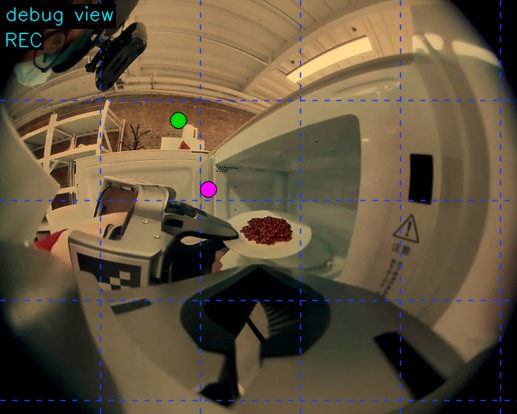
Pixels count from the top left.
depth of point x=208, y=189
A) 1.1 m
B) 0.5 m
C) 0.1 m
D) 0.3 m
D)
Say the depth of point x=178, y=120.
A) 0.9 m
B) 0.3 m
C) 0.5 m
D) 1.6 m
D)
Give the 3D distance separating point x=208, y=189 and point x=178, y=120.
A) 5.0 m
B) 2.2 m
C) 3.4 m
B)
